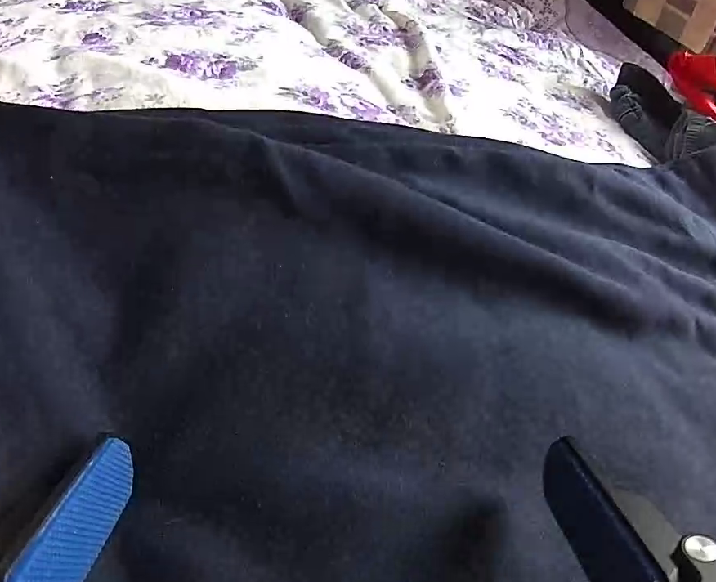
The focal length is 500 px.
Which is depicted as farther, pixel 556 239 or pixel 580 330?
pixel 556 239

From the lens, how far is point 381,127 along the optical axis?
20.3 centimetres

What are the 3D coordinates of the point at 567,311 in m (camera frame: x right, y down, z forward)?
(0.074, 0.007, 0.168)

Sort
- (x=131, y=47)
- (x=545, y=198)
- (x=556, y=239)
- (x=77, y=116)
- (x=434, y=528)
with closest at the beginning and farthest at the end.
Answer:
(x=434, y=528)
(x=77, y=116)
(x=556, y=239)
(x=545, y=198)
(x=131, y=47)

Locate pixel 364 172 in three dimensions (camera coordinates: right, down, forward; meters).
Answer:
(0.002, -0.040, 0.166)

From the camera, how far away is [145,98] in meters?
0.205

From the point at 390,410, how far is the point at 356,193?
7.4 cm

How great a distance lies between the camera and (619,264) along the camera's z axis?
19.3 cm

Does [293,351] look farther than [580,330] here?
No

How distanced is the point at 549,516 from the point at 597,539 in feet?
0.093

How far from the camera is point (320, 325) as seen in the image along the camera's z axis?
13.0 centimetres

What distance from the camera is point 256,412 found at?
0.108 meters

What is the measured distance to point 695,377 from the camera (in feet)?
0.556

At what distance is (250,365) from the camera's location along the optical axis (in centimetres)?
11.6

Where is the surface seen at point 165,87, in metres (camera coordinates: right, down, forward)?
(-0.091, -0.098, 0.215)

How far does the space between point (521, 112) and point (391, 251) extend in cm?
22.7

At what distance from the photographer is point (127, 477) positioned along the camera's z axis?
9.2cm

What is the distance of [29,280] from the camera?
0.111m

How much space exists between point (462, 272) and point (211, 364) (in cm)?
8.7

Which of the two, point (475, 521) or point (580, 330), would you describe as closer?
point (475, 521)

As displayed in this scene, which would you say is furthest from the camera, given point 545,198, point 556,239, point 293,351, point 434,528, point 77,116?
point 545,198

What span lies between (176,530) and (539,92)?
405 millimetres

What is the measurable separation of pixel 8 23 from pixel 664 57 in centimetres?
81.0
